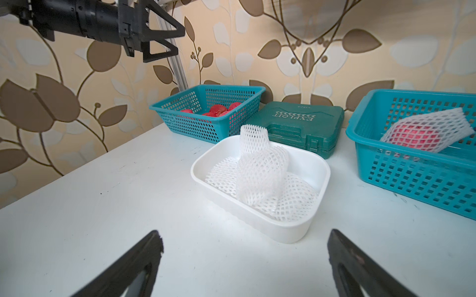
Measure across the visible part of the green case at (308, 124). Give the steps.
Physical span: about 24.2 cm
Edges: (261, 109), (338, 134)
Span in the image = sqrt((338 - 261)^2 + (134 - 109)^2) = 81 px
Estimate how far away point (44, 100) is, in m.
0.499
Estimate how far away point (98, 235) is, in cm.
32.0
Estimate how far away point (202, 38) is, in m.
0.664
